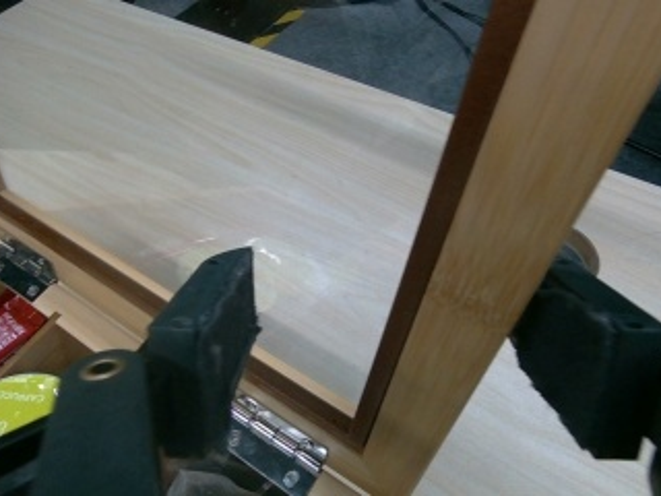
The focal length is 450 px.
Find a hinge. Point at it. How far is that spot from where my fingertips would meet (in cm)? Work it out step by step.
Where the fingertips would meet: pixel (377, 274), depth ≈ 11.2 cm
Hinge: pixel (267, 443), depth ≈ 15.3 cm
Forward = object depth - fingertip depth = 15.3 - 11.2 = 4.1 cm
Right of the fingertips ≈ -3.4 cm
Down from the fingertips ≈ 6.0 cm
Straight-line distance = √(forward² + right² + down²) = √(4.1² + (-3.4)² + 6.0²) = 8.0 cm
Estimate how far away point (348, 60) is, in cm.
138.2
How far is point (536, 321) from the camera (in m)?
0.085
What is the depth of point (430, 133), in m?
0.331
